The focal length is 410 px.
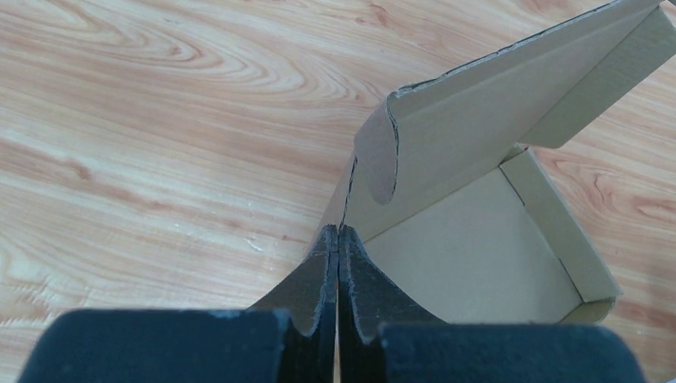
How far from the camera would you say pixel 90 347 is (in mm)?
32

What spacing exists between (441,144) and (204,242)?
0.598 feet

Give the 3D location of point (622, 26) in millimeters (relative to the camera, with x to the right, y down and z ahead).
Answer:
(134, -78, 189)

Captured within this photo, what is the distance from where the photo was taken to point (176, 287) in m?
0.280

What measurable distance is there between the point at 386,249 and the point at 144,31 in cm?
25.2

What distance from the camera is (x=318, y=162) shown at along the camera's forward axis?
0.318m

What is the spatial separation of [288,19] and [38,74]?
193 mm

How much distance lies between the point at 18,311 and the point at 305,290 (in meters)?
0.267

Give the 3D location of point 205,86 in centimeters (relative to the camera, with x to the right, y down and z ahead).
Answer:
(-10.2, -8.2, 31.7)

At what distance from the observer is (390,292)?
0.292ft

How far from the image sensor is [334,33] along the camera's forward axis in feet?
1.141

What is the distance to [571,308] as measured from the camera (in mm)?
319

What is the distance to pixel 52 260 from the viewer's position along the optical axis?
0.271 m

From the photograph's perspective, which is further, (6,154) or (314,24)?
(314,24)

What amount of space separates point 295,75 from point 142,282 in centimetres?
19.1

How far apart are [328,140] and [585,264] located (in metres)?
0.220

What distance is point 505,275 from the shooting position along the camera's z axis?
31.5cm

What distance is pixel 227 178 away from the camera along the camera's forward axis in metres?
0.303

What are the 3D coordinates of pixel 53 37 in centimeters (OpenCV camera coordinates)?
(-21.4, -11.6, 30.7)

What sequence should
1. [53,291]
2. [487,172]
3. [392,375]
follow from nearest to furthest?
[392,375], [53,291], [487,172]

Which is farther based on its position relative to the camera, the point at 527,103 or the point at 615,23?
the point at 527,103

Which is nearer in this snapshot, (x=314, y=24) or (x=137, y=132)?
(x=137, y=132)

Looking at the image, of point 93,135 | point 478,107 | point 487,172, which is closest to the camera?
point 478,107
